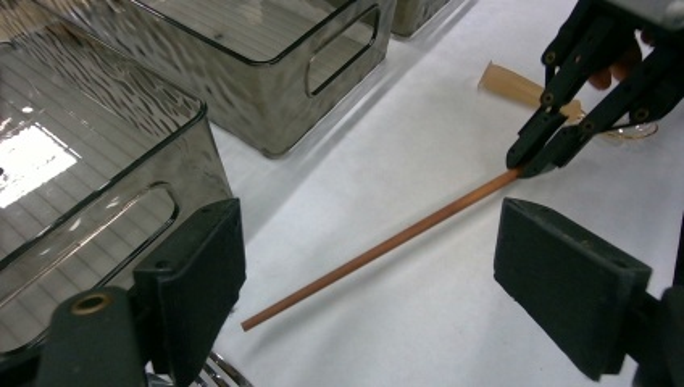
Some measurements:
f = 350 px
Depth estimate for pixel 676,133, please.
I'd say 27.6 cm.
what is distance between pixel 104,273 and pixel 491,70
About 30.0 cm, straight-line.
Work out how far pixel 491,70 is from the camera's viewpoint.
28.1 cm from the camera.
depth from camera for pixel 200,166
Roughly 16.9 cm from the viewpoint.
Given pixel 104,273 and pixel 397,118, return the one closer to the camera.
I'd say pixel 104,273.
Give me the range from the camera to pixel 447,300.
It's roughly 19.1 cm from the lens.
